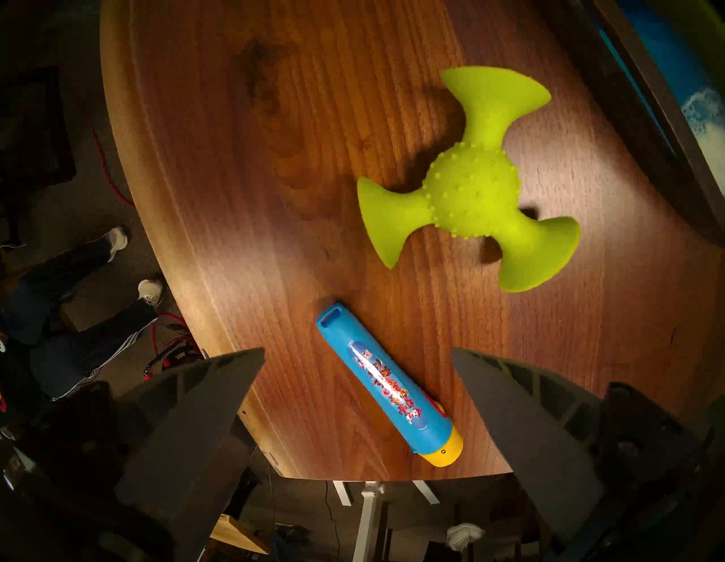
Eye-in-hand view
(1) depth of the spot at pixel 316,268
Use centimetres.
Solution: 19.5 centimetres
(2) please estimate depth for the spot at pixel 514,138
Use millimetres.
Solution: 141 millimetres
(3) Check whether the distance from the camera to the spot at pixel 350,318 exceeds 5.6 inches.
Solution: yes
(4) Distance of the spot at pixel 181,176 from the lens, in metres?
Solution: 0.187 metres
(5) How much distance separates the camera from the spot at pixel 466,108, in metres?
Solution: 0.118 metres
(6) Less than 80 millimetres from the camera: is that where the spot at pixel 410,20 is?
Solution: no
